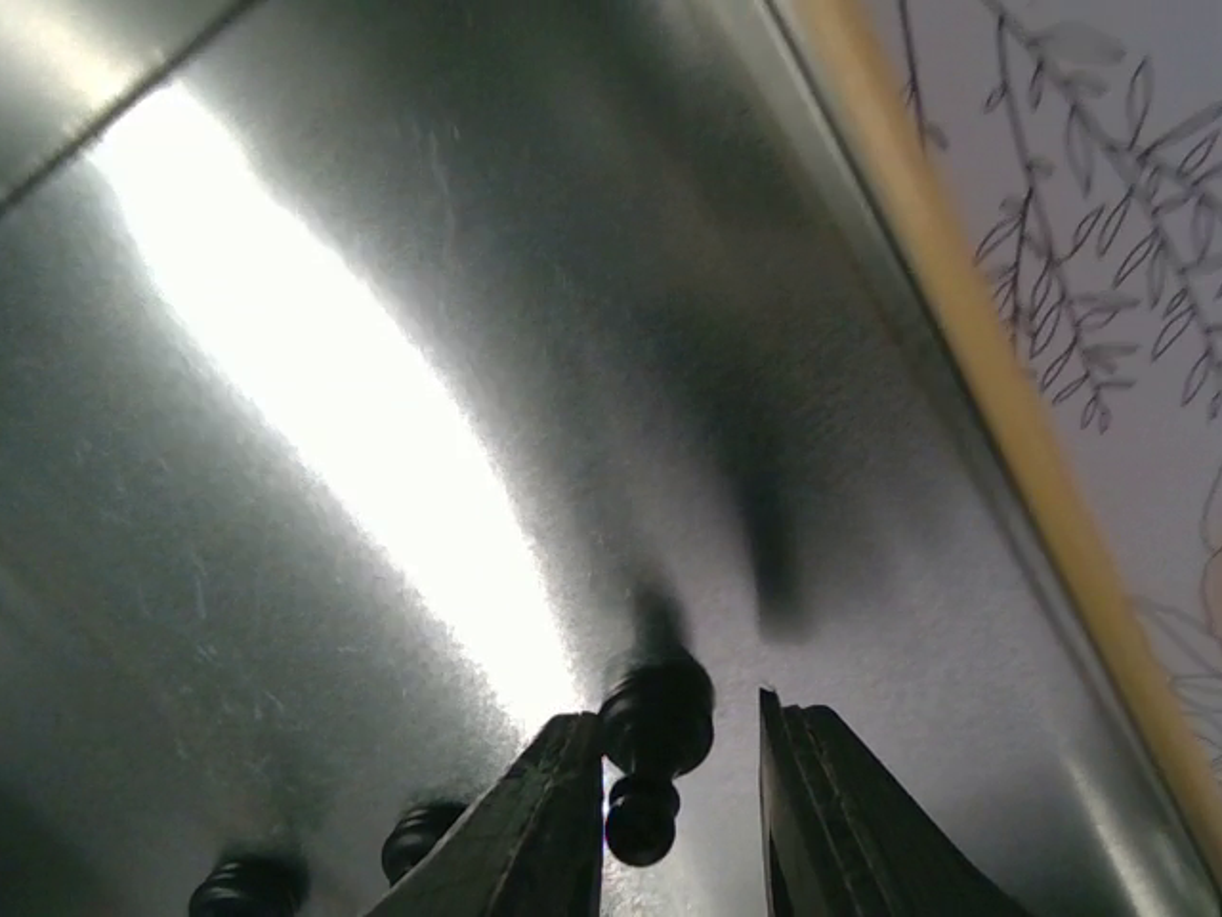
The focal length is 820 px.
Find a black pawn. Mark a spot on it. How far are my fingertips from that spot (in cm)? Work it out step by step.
Where the fingertips would meet: at (698, 757), depth: about 9.5 cm
Black pawn: at (657, 707), depth: about 10.9 cm
Ahead = object depth - fingertip depth = 10.9 - 9.5 = 1.4 cm
Right of the fingertips: about -0.5 cm
Down from the fingertips: about -0.2 cm
Distance = sqrt(ahead^2 + right^2 + down^2) = sqrt(1.4^2 + (-0.5)^2 + (-0.2)^2) = 1.5 cm
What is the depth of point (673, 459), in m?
0.101
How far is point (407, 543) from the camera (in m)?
0.107
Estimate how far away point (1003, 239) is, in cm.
9.1
